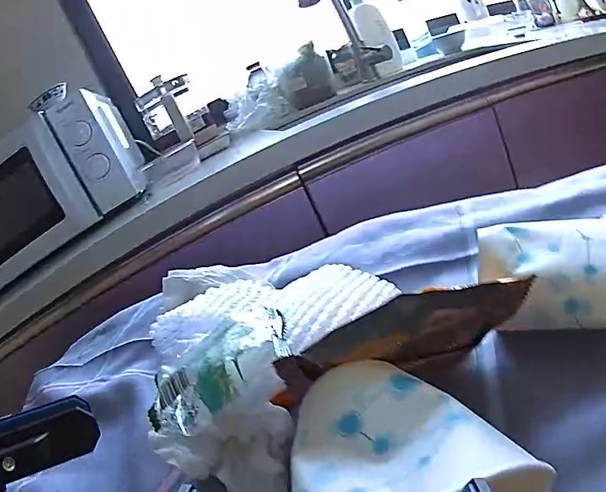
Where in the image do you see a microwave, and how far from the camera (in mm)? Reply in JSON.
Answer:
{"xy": [21, 210], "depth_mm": 841}

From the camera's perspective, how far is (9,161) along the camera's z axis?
808 mm

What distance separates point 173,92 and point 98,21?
433 millimetres

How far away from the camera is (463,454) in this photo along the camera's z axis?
13.0 centimetres

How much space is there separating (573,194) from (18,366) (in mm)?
803

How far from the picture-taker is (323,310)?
241 mm

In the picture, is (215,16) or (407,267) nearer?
(407,267)

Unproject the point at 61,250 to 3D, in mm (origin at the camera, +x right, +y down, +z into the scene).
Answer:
(-457, -12, 860)

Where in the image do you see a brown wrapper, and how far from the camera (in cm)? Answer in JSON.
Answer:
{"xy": [405, 322], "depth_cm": 17.9}

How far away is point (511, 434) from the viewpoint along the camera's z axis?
0.581 ft

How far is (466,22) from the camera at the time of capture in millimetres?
1259

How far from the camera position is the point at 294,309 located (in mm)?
252

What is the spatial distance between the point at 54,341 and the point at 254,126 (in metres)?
0.700

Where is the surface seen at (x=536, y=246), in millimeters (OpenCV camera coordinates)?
(111, -4, 218)

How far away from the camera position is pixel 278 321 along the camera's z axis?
23.2 centimetres

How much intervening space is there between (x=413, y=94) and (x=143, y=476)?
657 millimetres

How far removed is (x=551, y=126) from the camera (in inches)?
30.81

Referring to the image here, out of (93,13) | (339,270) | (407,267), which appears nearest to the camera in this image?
(339,270)

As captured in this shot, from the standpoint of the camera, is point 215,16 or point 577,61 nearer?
point 577,61
